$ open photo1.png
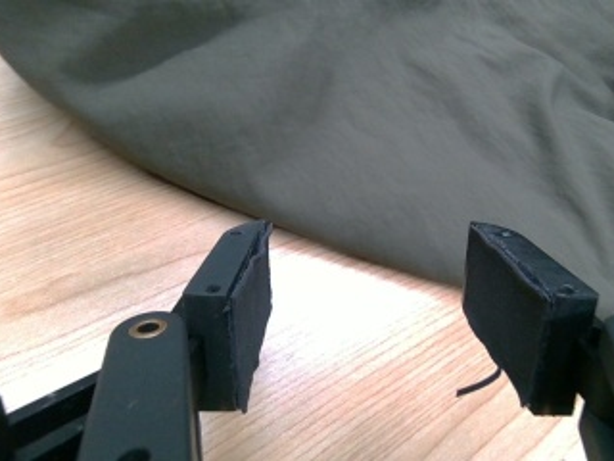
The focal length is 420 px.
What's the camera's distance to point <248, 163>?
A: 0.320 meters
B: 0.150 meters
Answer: B
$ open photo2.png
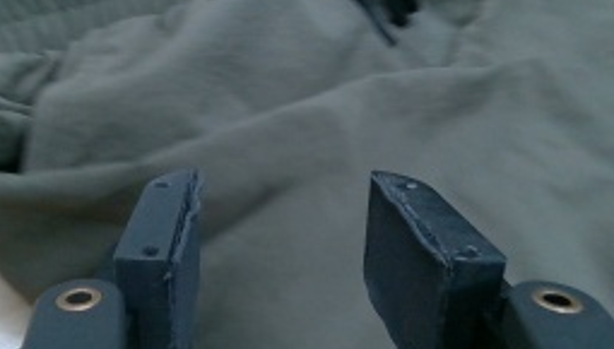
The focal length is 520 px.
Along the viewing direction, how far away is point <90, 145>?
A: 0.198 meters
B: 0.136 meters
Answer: B
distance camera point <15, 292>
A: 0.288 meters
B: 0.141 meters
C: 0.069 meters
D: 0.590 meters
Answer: B
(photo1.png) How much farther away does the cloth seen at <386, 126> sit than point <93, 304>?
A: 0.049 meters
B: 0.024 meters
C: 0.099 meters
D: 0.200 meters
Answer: A
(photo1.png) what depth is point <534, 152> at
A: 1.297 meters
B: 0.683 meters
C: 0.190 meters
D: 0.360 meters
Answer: C
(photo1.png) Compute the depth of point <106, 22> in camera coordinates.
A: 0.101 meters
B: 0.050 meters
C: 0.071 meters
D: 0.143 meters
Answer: D
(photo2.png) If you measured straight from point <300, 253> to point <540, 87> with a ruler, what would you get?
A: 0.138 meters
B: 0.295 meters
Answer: A
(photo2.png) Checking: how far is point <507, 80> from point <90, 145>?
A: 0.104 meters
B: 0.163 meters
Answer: B
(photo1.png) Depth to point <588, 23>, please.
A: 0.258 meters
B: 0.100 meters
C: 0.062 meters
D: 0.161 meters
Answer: A
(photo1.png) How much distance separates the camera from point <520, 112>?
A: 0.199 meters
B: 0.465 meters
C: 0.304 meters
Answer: A
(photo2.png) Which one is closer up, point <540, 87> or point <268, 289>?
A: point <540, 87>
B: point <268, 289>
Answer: B
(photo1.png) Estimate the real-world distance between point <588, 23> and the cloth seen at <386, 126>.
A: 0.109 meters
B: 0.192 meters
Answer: B
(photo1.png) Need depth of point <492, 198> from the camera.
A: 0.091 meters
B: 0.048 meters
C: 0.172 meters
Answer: C
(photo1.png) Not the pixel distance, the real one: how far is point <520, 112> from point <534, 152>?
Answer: 0.024 meters.
